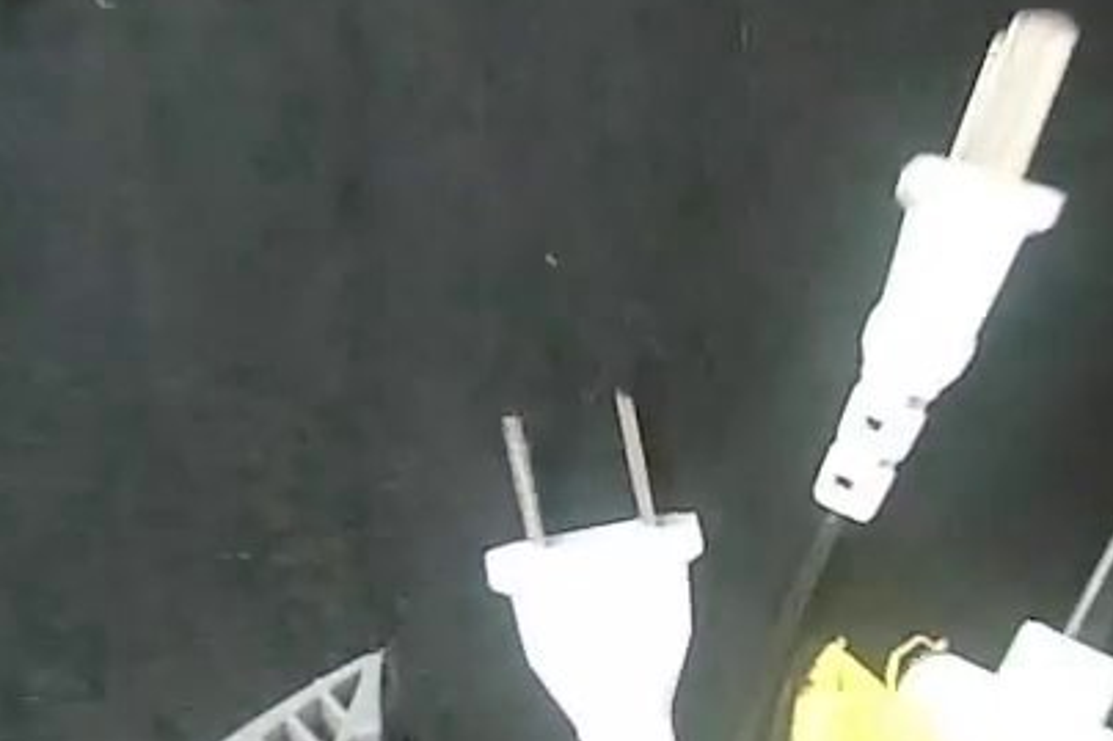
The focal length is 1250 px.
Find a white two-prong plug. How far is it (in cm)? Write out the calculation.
Position in the image: (604, 593)
Opposite edges: (518, 624), (689, 632)
Apparent size = sqrt((689 - 518)^2 + (632 - 624)^2) = 171 px
Real size ≈ 1.8 cm
Distance = focal length * real size / apparent size = 1250 * 1.8 / 171 = 13.2 cm
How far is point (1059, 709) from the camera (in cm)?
12.1
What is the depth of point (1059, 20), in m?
0.127
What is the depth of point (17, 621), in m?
0.141
